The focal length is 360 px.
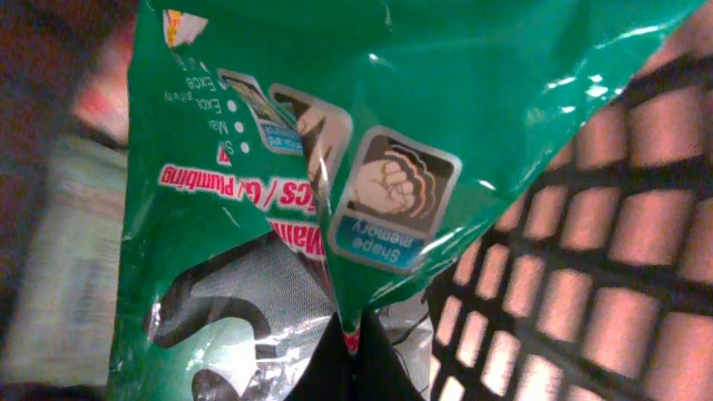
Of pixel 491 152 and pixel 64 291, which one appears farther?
pixel 64 291

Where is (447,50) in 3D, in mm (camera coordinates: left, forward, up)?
(-22, 89, 37)

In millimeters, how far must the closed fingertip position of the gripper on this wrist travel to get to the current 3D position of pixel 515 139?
64

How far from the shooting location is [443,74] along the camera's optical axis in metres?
0.089

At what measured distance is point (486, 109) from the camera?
0.089 meters

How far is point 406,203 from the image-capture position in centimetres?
9.3

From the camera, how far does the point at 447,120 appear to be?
8.9cm

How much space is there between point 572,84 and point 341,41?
0.192 feet

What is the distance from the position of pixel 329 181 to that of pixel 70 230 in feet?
0.562

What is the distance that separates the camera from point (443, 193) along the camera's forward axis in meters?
0.093

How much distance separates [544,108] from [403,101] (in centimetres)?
3.5

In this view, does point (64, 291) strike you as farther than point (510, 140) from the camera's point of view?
Yes

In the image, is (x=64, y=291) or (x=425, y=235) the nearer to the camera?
(x=425, y=235)

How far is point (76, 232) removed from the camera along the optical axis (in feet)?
0.611

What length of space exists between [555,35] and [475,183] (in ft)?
0.134

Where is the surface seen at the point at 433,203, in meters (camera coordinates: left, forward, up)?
(-0.020, 0.093, -0.001)

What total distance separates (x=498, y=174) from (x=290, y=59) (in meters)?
0.063

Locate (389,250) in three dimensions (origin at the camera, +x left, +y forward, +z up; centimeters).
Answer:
(-0.8, 9.1, -1.2)

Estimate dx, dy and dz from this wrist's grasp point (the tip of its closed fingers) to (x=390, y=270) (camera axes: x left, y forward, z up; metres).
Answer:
(-0.009, -0.005, 0.017)

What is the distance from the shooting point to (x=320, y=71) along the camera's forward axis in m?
0.094

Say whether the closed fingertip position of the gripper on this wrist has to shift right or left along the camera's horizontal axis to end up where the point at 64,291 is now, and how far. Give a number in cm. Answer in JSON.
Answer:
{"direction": "left", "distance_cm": 15.3}

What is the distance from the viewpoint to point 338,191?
3.62 inches

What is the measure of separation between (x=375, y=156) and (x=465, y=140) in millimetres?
23

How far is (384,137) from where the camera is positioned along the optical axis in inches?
3.58
